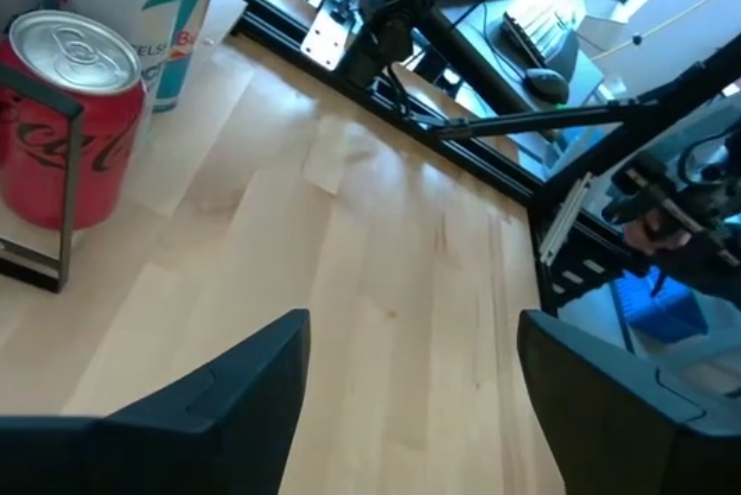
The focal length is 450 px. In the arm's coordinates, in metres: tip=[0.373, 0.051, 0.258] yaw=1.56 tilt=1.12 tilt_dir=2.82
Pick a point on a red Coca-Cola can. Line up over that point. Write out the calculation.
Red Coca-Cola can: pixel (59, 46)
Where the gripper would land: below the picture
Offset right in the picture ~ -0.132 m
Offset up in the picture ~ 0.156 m
Picture right, in the arm's axes = (cos(yaw), sin(yaw)) = (cos(1.56), sin(1.56)) = (0.011, 1.000)
Picture up, in the arm's axes = (-sin(yaw), cos(yaw)) = (-1.000, 0.011)
Move = offset right * picture right + offset up * picture up = -0.132 * (0.011, 1.000) + 0.156 * (-1.000, 0.011) = (-0.157, -0.130) m
Target = tip + move = (0.373, 0.051) + (-0.157, -0.130) = (0.216, -0.079) m
Distance to move = sqrt((-0.157)**2 + (-0.130)**2) = 0.204 m
Lined up already (within 0.02 m)? 0.204 >= 0.02, so no
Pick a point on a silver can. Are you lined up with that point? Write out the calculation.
Silver can: pixel (139, 14)
Where the gripper would land: below the picture
Offset right in the picture ~ -0.111 m
Offset up in the picture ~ 0.204 m
Picture right, in the arm's axes = (cos(yaw), sin(yaw)) = (cos(1.56), sin(1.56)) = (0.011, 1.000)
Picture up, in the arm's axes = (-sin(yaw), cos(yaw)) = (-1.000, 0.011)
Move = offset right * picture right + offset up * picture up = -0.111 * (0.011, 1.000) + 0.204 * (-1.000, 0.011) = (-0.205, -0.109) m
Target = tip + move = (0.373, 0.051) + (-0.205, -0.109) = (0.168, -0.058) m
Distance to move = sqrt((-0.205)**2 + (-0.109)**2) = 0.232 m
Lined up (within 0.02 m)? 0.232 >= 0.02, so no
